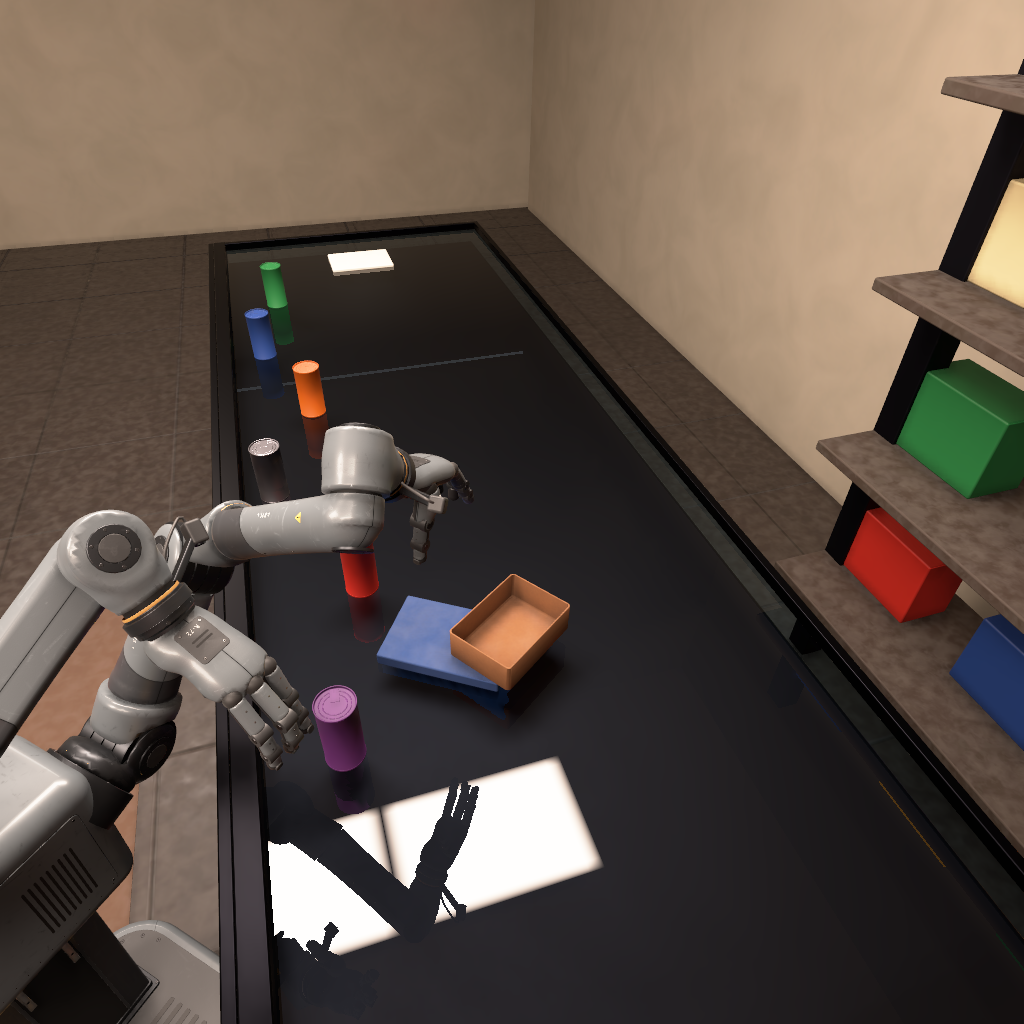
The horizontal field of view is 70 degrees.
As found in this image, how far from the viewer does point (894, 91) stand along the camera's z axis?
8.245 ft

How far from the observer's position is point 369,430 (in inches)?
29.23

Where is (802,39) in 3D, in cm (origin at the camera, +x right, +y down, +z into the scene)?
(115.3, -187.5, 287.3)

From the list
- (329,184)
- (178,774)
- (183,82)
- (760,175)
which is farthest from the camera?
(329,184)

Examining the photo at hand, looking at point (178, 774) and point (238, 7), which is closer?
point (178, 774)

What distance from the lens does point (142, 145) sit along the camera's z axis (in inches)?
200.69

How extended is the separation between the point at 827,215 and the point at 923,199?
18.66 inches

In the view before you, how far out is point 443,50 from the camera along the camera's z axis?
5314 millimetres

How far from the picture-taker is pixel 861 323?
2.851 m

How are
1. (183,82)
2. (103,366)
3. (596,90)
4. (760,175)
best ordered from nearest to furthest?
(760,175) < (103,366) < (596,90) < (183,82)

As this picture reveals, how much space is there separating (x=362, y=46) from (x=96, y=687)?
4792mm

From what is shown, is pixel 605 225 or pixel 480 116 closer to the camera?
pixel 605 225

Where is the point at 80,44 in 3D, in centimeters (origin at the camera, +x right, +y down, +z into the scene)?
(-277.8, -301.0, 466.1)

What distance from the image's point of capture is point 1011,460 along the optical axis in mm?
1715

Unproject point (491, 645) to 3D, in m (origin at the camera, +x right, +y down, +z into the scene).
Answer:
(-0.036, 0.233, 1.264)

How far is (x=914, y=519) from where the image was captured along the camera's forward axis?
5.584 ft

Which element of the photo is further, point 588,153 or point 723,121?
point 588,153

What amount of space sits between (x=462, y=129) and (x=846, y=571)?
492.1cm

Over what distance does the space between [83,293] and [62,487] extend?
7.148ft

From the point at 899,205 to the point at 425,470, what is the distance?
8.192ft

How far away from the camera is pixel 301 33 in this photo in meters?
4.986

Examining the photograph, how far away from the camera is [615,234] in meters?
4.722

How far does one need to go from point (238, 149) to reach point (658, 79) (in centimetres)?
313.3
